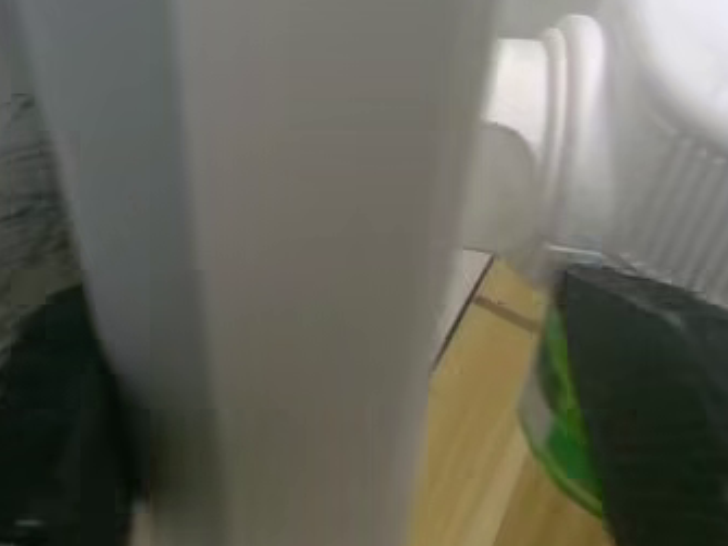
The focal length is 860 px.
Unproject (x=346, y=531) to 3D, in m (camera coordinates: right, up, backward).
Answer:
(-0.002, -0.025, -0.086)

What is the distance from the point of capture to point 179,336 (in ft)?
0.223

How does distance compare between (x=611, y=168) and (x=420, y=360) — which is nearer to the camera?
(x=420, y=360)

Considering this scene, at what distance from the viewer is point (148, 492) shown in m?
0.087

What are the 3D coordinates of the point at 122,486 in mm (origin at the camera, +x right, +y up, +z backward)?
(-22, -19, -78)

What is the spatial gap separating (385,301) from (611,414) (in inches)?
1.26

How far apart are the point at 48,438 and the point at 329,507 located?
0.029 metres

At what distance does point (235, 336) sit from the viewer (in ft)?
0.220

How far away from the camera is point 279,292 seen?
0.064 meters

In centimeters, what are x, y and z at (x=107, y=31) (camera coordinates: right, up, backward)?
(-1.8, 1.7, -5.8)

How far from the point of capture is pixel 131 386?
7.4 cm

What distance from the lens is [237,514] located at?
0.276 feet

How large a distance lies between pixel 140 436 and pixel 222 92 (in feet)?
0.120

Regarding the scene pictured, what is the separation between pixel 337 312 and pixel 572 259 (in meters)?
0.049

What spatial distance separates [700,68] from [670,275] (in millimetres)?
23

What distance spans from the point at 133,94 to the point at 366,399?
31 millimetres

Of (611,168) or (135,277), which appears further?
(611,168)

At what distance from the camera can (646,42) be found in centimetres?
9.9

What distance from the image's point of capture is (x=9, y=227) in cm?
10.1

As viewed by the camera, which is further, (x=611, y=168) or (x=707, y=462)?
(x=611, y=168)

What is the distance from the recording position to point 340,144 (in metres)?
0.056
